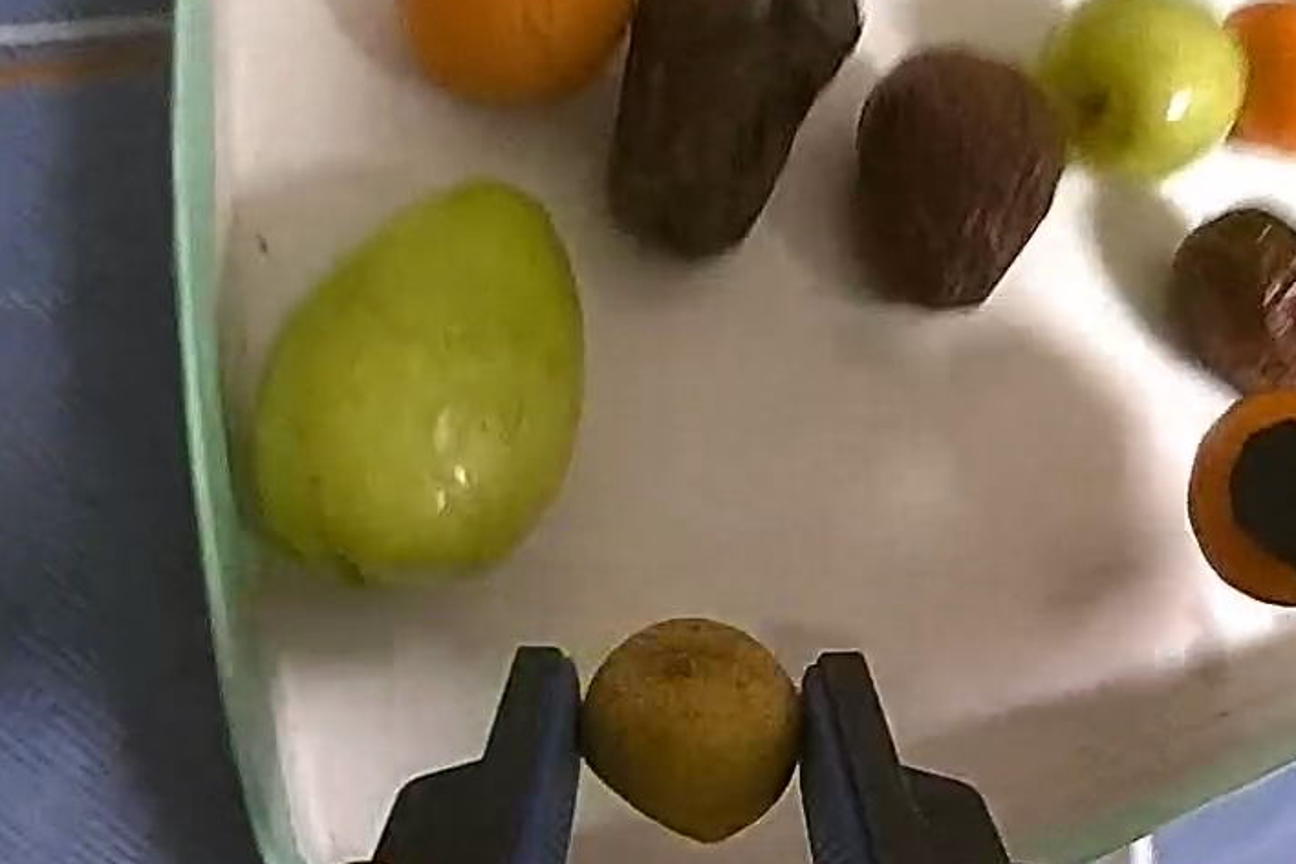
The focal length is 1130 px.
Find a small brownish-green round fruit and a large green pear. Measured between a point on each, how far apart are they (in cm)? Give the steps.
Small brownish-green round fruit: at (692, 727), depth ~ 10.3 cm
Large green pear: at (418, 383), depth ~ 12.0 cm
Offset in the image plane ~ 4.4 cm
Depth offset = 12.0 - 10.3 = 1.7 cm
Total distance = sqrt(offset in the image plane**2 + depth offset**2) = sqrt(4.4**2 + 1.7**2) = 4.7 cm
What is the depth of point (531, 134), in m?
0.170
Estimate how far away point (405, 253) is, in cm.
12.7
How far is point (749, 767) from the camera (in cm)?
10.4
